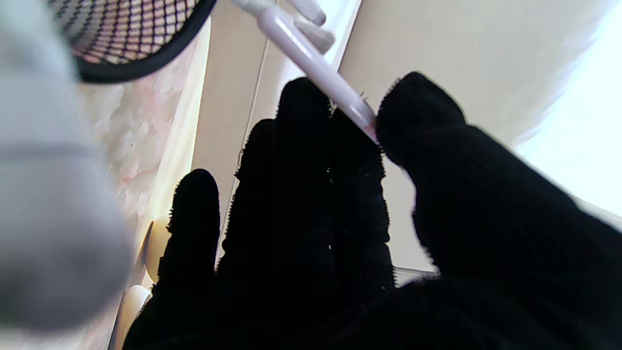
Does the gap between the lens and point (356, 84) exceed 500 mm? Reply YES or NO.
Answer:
NO
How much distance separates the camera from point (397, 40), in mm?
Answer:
264 mm or so.
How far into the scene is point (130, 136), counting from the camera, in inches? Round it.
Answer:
It's about 10 in away.
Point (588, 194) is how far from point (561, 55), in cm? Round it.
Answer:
approx 15 cm
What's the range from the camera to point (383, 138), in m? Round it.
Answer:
I'd say 0.08 m.
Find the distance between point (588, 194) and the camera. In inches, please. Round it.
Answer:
Roughly 11 in from the viewpoint.
